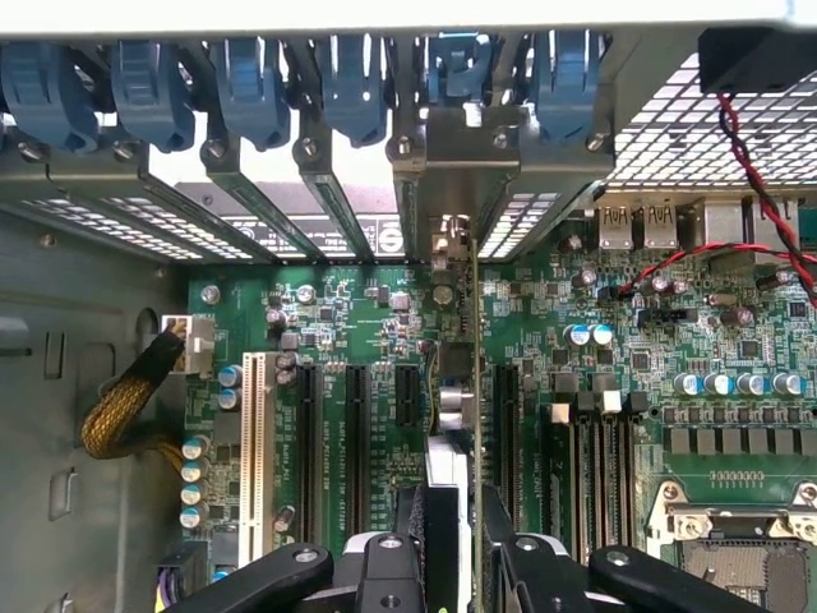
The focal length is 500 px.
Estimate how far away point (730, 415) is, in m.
0.207
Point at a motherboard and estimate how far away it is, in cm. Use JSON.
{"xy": [612, 372], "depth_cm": 21.1}
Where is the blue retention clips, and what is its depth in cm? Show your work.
Location: (248, 83)
Endpoints: (220, 99), (282, 88)
Span in the image = sqrt((282 - 220)**2 + (99 - 88)**2) = 63 px
Physical span ~ 1.2 cm
Depth = focal length * physical span / span in the image = 500 * 1.2 / 63 = 9.5 cm
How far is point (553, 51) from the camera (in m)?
0.092
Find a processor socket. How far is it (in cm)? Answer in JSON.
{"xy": [741, 549], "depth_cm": 20.2}
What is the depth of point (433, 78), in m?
0.102
